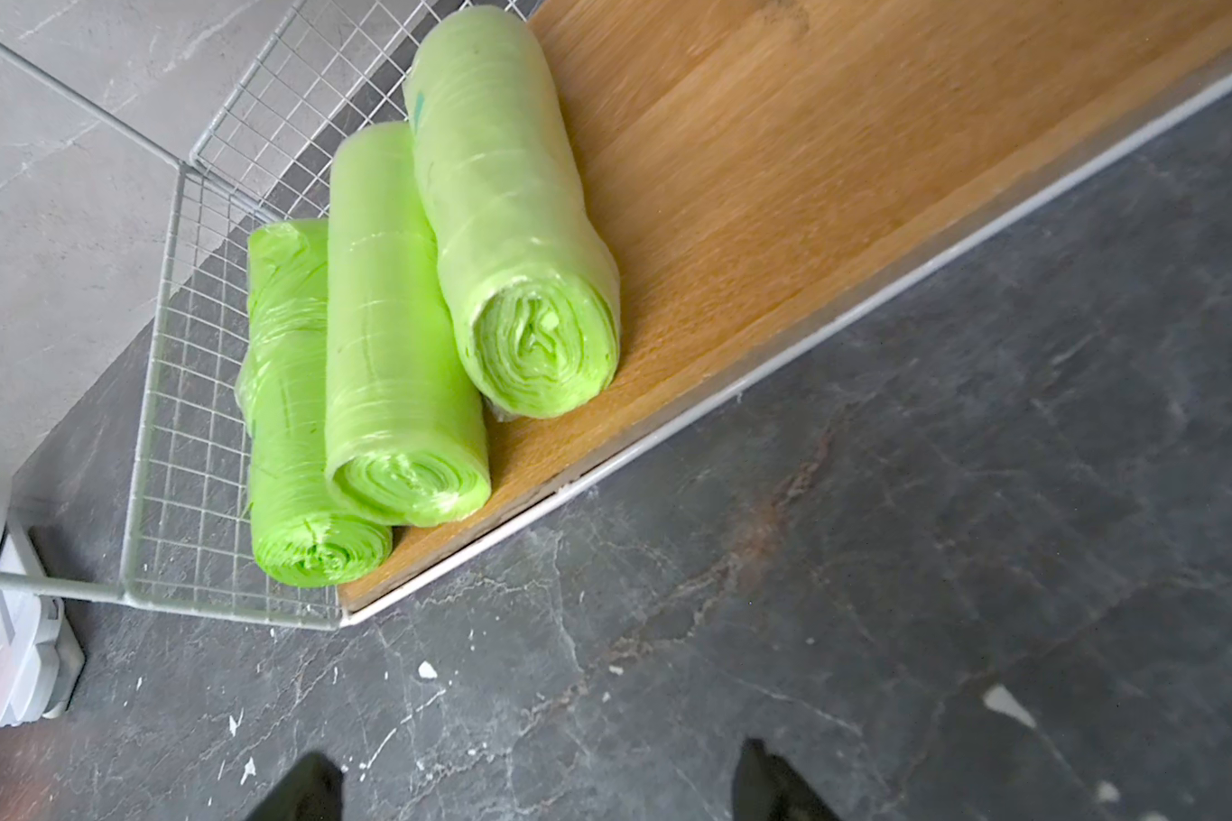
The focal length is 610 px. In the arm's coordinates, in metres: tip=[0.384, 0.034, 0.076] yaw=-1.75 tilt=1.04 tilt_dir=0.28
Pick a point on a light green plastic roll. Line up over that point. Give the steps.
Light green plastic roll: pixel (529, 268)
Spot straight below the gripper: (719, 763)
Error right in the image ≈ -0.010 m
Error up in the image ≈ 0.099 m
Image right, in the arm's axes = (cos(yaw), sin(yaw)) = (cos(-1.75), sin(-1.75)) = (-0.178, -0.984)
Image up, in the arm's axes = (-sin(yaw), cos(yaw)) = (0.984, -0.178)
Move = error right × image right + error up × image up = -0.010 × (-0.178, -0.984) + 0.099 × (0.984, -0.178) = (0.099, -0.008) m
Target = tip + move = (0.384, 0.034) + (0.099, -0.008) = (0.483, 0.026) m
Length of the move = √(0.099² + (-0.008)²) = 0.099 m
Lined up to begin with (within 0.02 m)? 0.099 ≥ 0.02, so no
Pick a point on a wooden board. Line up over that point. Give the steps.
Wooden board: pixel (836, 69)
Spot straight below the gripper: (719, 763)
Error right in the image ≈ 0.058 m
Error up in the image ≈ 0.155 m
Image right, in the arm's axes = (cos(yaw), sin(yaw)) = (cos(-1.75), sin(-1.75)) = (-0.178, -0.984)
Image up, in the arm's axes = (-sin(yaw), cos(yaw)) = (0.984, -0.178)
Move = error right × image right + error up × image up = 0.058 × (-0.178, -0.984) + 0.155 × (0.984, -0.178) = (0.142, -0.085) m
Target = tip + move = (0.384, 0.034) + (0.142, -0.085) = (0.526, -0.051) m
Length of the move = √(0.142² + (-0.085)²) = 0.165 m
Lined up to begin with (within 0.02 m)? 0.165 ≥ 0.02, so no
